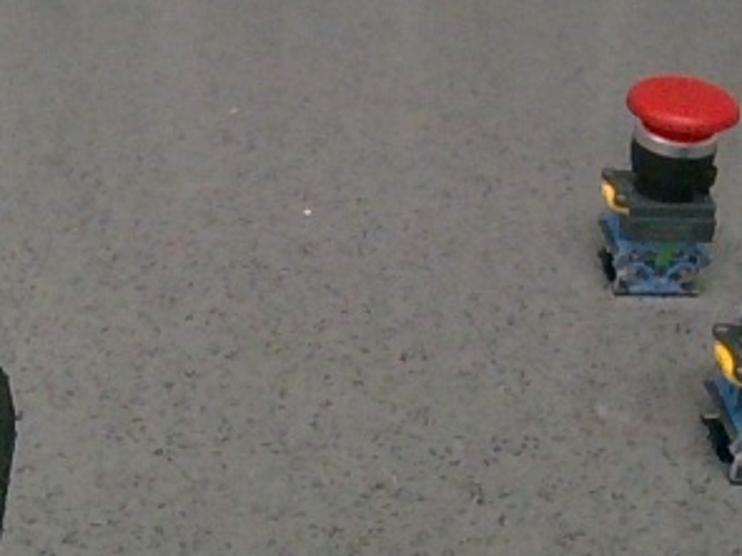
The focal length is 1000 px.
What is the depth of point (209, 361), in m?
0.34
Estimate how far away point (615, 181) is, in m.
0.37
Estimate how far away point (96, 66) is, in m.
0.57
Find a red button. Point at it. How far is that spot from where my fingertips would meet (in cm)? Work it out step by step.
Where the fingertips would meet: at (405, 390), depth: about 10.2 cm
Red button: at (678, 108), depth: about 34.3 cm
Ahead = object depth - fingertip depth = 34.3 - 10.2 = 24.1 cm
Right of the fingertips: about 11.5 cm
Down from the fingertips: about -4.6 cm
Straight-line distance = sqrt(ahead^2 + right^2 + down^2) = sqrt(24.1^2 + 11.5^2 + (-4.6)^2) = 27.1 cm
